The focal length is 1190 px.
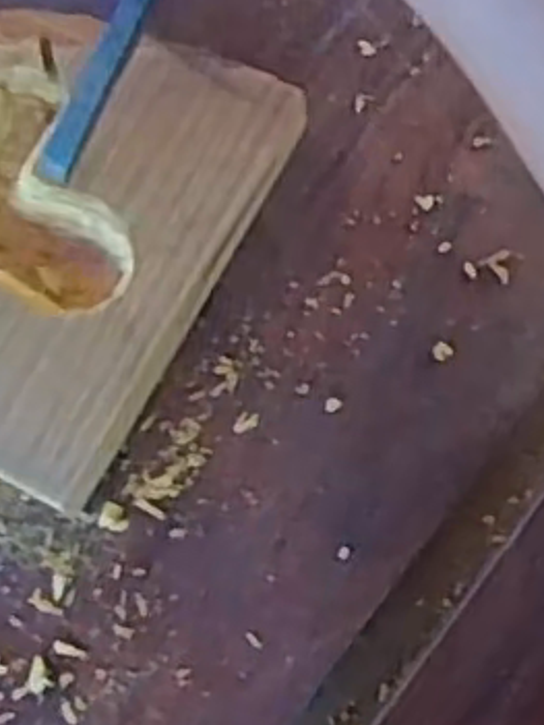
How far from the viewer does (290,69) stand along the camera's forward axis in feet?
1.288

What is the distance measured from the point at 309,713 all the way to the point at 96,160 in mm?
174

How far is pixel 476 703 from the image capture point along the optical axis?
0.336 metres

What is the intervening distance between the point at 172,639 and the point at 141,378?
0.075 meters

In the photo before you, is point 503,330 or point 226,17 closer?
point 503,330

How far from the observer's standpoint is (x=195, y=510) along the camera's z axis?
1.159 feet

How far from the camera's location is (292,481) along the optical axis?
1.159 ft

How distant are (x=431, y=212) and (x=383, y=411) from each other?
0.215ft

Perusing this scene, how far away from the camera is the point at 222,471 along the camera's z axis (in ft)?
1.167

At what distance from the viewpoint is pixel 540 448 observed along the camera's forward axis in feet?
1.187

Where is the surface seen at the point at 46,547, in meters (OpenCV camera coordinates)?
(-0.066, 0.054, 0.353)

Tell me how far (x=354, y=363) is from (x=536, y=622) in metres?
0.092

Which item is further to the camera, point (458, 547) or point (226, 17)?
point (226, 17)

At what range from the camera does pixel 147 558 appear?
1.148ft

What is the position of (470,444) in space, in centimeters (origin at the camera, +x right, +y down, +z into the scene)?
(5.9, 2.4, 35.4)

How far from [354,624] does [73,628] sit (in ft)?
0.264

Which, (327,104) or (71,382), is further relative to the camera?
(327,104)

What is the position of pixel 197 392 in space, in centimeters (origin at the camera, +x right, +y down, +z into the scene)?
(-2.2, 0.9, 36.3)

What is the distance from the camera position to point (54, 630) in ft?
1.135

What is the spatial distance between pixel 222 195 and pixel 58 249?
0.056m

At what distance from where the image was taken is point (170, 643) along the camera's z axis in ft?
1.125
